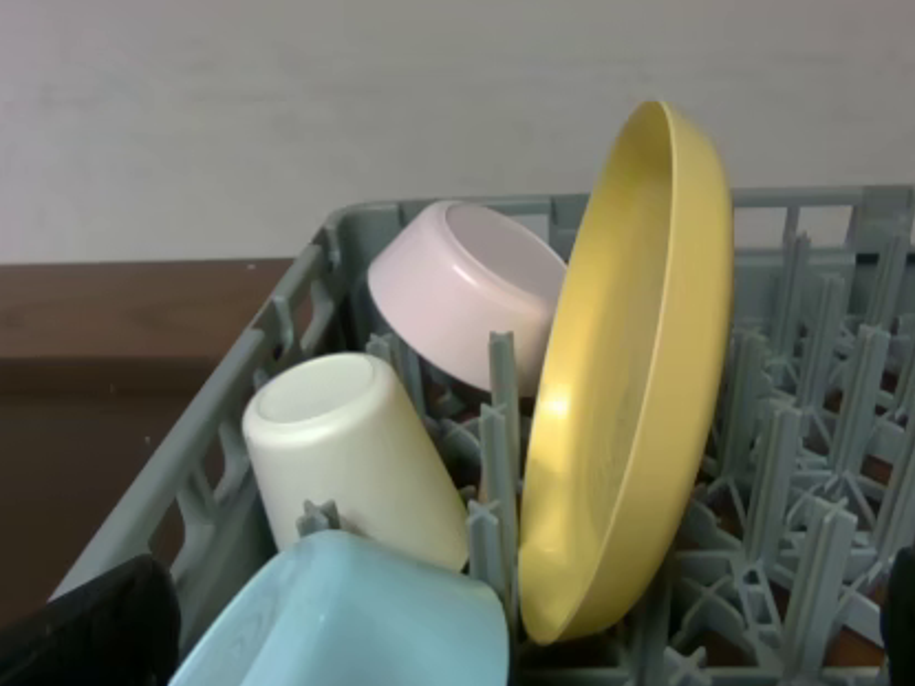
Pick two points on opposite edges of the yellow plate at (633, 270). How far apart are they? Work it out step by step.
Actual size ≈ 14.4 cm
Edges: (572, 636), (688, 124)
Size in the image = √((688 − 572)² + (636 − 124)²) = 525 px
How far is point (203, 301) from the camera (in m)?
0.57
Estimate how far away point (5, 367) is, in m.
0.47
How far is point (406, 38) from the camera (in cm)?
54.0
